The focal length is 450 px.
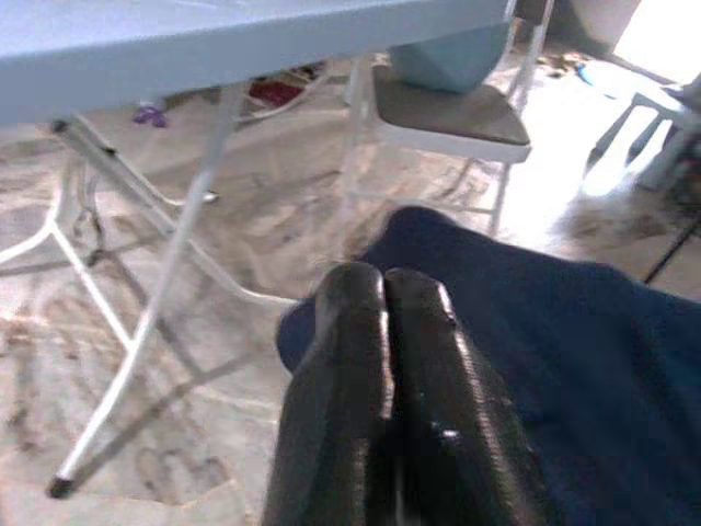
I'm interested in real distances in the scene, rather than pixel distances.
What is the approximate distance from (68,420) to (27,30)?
719 mm

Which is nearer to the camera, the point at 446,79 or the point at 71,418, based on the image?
the point at 71,418

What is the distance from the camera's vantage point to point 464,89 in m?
1.077

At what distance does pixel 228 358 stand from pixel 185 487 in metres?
0.243

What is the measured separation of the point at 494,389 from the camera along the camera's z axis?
0.205ft

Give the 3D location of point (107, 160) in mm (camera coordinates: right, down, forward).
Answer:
(-316, -129, 568)

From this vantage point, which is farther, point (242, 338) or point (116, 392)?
point (242, 338)

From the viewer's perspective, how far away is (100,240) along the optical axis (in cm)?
103.2

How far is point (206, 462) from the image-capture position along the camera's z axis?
774 mm

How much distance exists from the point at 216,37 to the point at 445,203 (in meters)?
1.148

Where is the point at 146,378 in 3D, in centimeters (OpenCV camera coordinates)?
(-40.1, 22.3, 85.2)

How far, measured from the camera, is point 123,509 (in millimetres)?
705

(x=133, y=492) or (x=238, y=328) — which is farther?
(x=238, y=328)

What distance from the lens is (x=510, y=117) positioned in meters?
1.030

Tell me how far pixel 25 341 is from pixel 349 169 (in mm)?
757

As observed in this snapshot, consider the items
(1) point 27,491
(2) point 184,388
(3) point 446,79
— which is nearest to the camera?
(1) point 27,491

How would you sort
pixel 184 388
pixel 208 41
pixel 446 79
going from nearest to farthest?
pixel 208 41 < pixel 184 388 < pixel 446 79

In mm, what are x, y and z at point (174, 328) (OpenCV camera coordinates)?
(-377, 138, 929)

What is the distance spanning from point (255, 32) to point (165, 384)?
71.7cm

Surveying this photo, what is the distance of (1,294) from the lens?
0.898 metres

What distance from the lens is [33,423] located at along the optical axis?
760 mm

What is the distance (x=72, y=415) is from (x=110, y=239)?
42.3 centimetres

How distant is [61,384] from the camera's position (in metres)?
0.811
